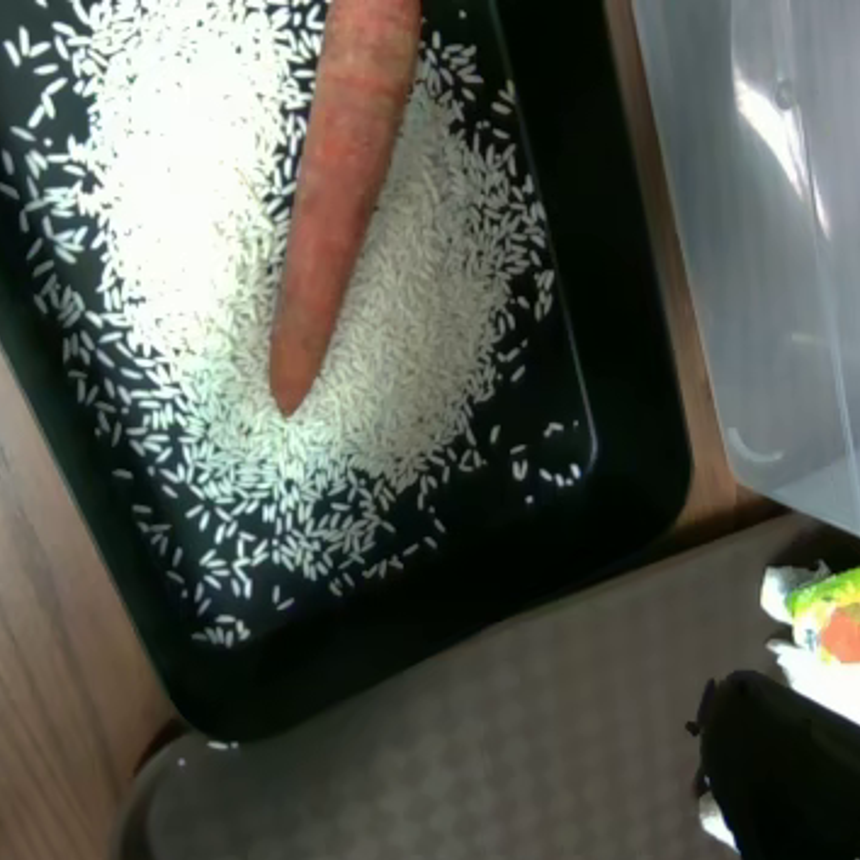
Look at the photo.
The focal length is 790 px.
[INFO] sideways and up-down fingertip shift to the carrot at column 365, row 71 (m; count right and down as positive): [0.009, -0.068]
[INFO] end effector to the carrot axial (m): 0.167
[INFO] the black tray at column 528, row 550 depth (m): 0.293
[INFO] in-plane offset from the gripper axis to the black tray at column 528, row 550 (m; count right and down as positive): [0.073, 0.094]
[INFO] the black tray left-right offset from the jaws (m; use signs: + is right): 0.073
